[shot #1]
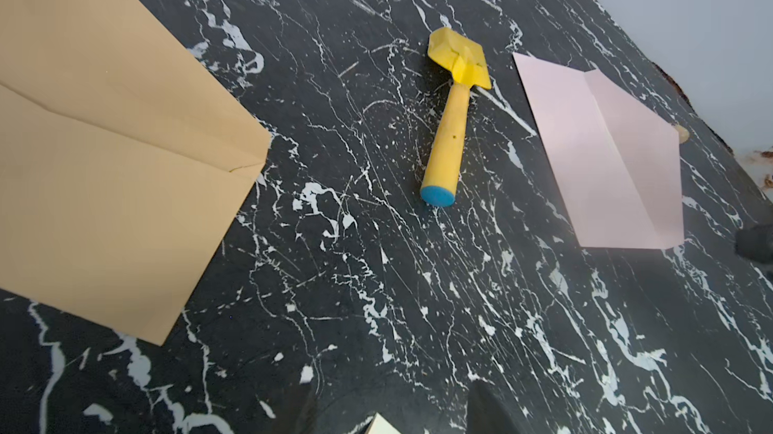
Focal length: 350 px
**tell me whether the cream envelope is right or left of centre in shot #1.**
Right

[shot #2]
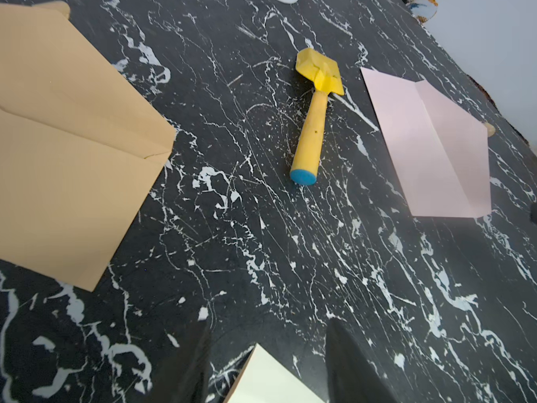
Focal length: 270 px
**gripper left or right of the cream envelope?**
Left

